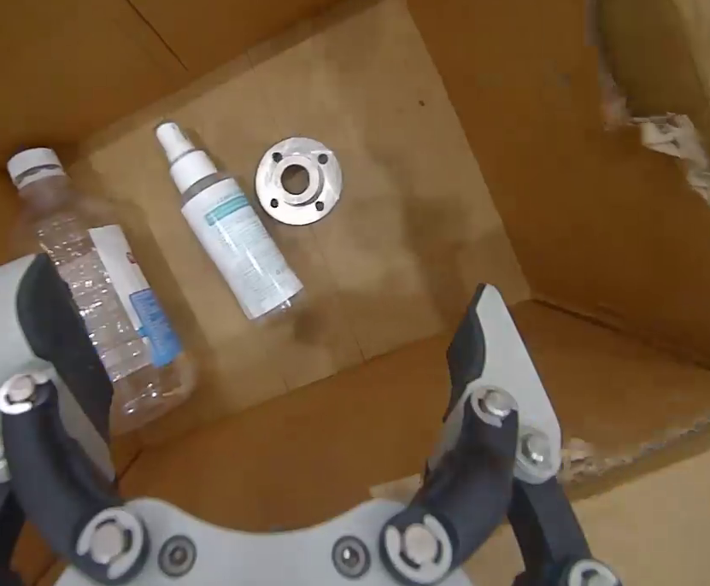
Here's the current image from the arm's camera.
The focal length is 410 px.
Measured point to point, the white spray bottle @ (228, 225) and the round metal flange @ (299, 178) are 61 mm apart.
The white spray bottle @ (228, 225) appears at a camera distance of 230 mm.
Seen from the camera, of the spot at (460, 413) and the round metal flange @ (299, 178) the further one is the round metal flange @ (299, 178).
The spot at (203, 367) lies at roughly 279 mm from the camera.
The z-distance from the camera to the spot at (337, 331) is 285 mm.
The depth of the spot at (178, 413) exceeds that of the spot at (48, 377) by 208 mm.
